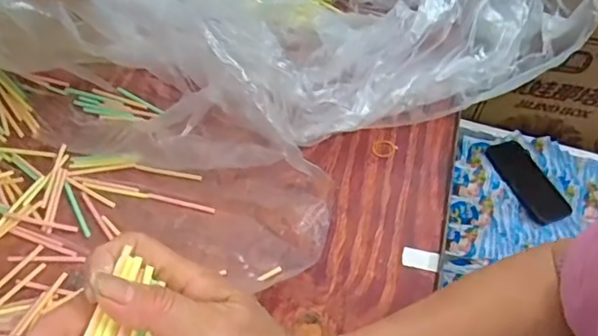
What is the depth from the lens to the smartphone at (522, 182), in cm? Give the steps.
Edge pixels: (497, 143), (557, 221)
True size across the line of sight ≈ 17.3 cm
Size in pixels = √((557 - 497)² + (221 - 143)²) = 98 px
Focal length ≈ 540 px
Distance = focal length × true size / size in pixels = 540 × 17.3 / 98 = 95.3 cm
